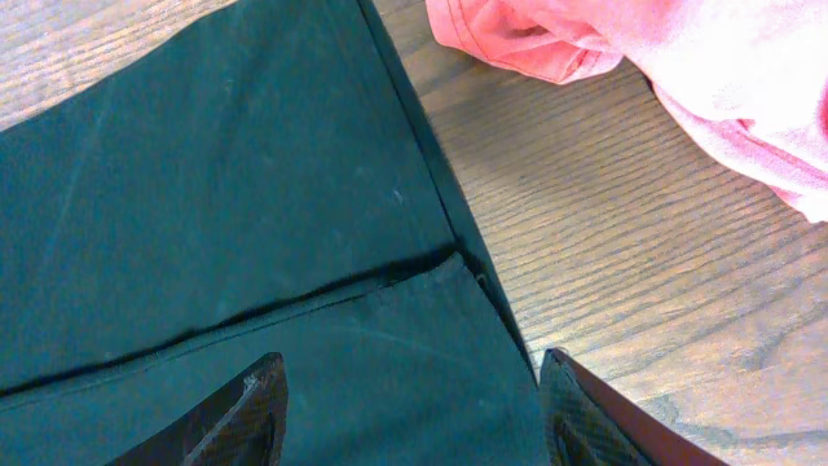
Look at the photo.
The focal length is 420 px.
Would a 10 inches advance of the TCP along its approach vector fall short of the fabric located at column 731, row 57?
Nope.
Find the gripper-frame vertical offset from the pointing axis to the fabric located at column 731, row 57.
2.5 inches up.
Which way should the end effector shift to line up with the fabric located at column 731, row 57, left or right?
Right.
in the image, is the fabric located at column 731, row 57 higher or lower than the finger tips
Higher.
